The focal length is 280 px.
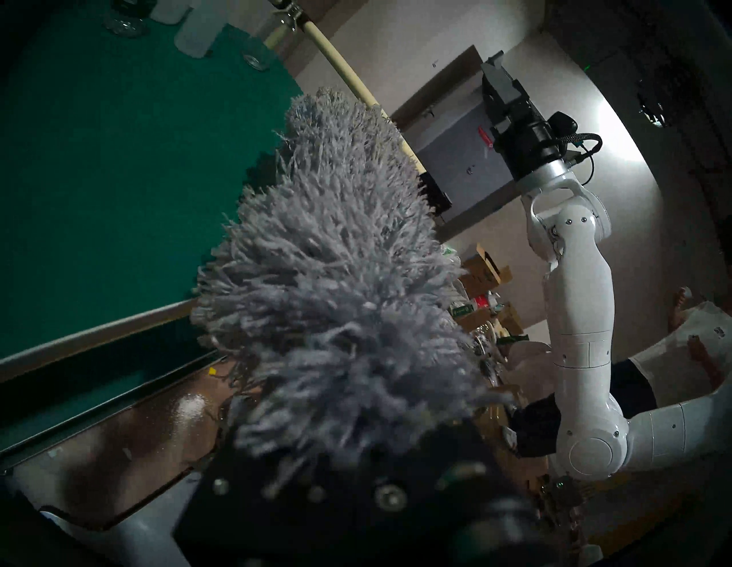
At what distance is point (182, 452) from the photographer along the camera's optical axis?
707 millimetres

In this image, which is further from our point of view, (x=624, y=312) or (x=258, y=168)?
(x=624, y=312)

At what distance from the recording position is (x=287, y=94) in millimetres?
516

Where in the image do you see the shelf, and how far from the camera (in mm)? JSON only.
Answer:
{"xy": [98, 178], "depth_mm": 165}

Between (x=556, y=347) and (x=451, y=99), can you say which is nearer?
(x=556, y=347)

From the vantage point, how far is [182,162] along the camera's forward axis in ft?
0.776

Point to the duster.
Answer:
[336, 257]

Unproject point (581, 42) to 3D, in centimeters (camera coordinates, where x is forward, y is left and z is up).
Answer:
(266.7, -293.8, 317.7)

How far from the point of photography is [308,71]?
1714 mm

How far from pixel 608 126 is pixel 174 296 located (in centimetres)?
477.1

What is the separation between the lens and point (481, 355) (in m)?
2.913

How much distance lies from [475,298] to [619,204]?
2334 mm

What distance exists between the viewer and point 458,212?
5.741 m

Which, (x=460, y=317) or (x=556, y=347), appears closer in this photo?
(x=556, y=347)

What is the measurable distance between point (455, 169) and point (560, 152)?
5.886m

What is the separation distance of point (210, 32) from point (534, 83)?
4.441 m

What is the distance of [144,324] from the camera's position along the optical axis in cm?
16.2

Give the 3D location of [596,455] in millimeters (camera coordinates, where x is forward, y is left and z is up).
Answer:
(296, -315, -233)

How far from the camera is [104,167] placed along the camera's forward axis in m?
0.173
